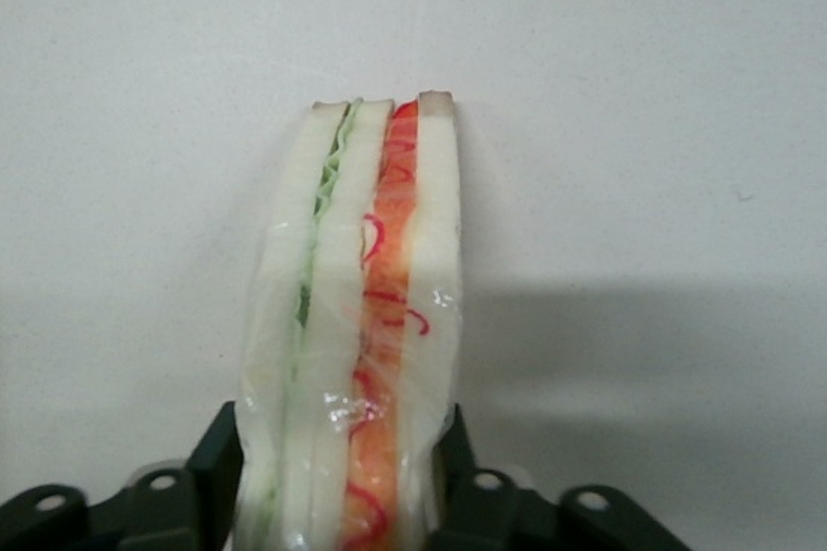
end-effector offset to the sandwich at x=354, y=340 (m; count left and up and forward as positive):
(-0.005, +0.035, -0.027)
